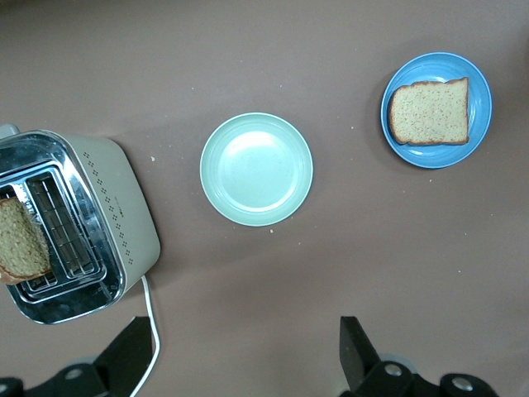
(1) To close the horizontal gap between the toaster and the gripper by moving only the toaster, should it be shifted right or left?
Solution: right
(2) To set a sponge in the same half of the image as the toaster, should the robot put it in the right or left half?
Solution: left
